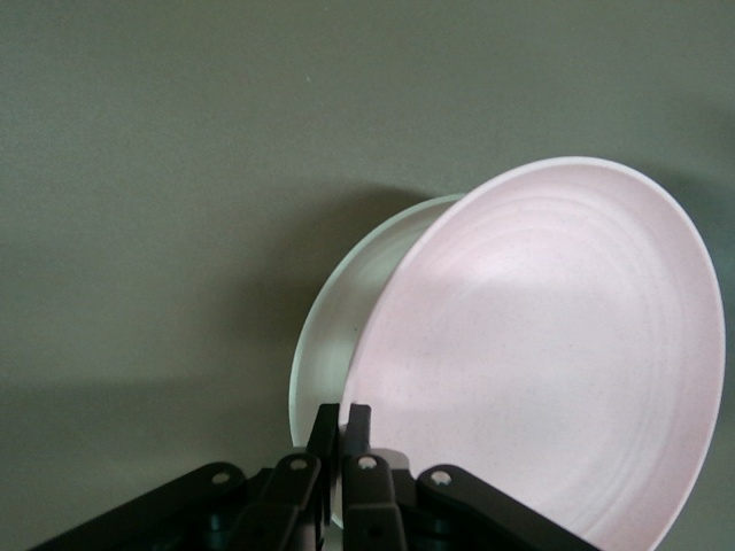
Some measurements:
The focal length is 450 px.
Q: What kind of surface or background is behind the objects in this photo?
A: It is a plain, smooth, grey-green surface.
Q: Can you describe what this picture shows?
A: A black gripper reaches in from the bottom edge towards the rim of a pale pink round dish that overlaps a pale greenish-white one.
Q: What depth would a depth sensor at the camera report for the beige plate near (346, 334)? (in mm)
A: 226 mm
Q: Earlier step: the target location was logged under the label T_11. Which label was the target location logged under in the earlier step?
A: The target location was logged under the label T_11.
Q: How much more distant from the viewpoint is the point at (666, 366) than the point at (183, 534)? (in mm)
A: 102 mm
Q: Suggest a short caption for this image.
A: Robot gripper at overlapping dishes
